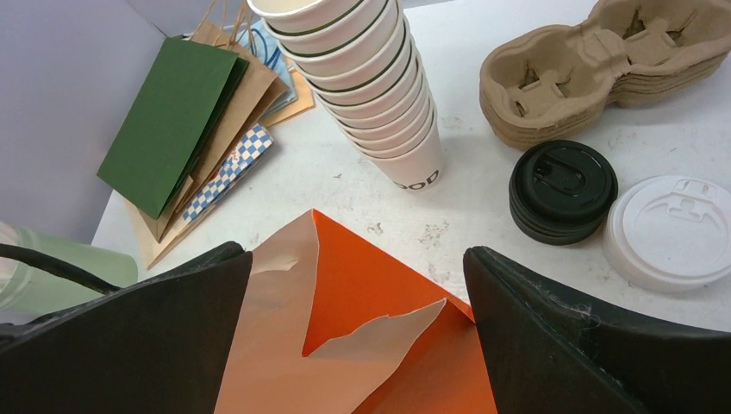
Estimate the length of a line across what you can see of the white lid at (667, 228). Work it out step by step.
Actual span ≈ 9.5 cm
Edge pixels: (667, 176), (667, 291)
Apparent span = 291 − 176 = 115 px
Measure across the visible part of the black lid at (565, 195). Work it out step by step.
Actual span ≈ 8.7 cm
Edge pixels: (515, 167), (605, 217)
Apparent span = √((605 − 515)² + (217 − 167)²) = 103 px
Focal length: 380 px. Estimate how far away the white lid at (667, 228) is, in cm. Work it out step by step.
Distance = focal length × actual span ÷ apparent span = 380 × 9.5 ÷ 115 = 31.4 cm
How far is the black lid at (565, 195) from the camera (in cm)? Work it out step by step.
Distance = focal length × actual span ÷ apparent span = 380 × 8.7 ÷ 103 = 32.1 cm
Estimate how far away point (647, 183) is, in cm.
30.4
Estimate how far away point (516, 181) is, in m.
0.35
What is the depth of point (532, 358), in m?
0.09
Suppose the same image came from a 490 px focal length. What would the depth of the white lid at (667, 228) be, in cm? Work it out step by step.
Distance = focal length × actual span ÷ apparent span = 490 × 9.5 ÷ 115 = 40.5 cm
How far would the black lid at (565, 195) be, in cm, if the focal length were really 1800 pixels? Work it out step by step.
Distance = focal length × actual span ÷ apparent span = 1800 × 8.7 ÷ 103 = 152.0 cm
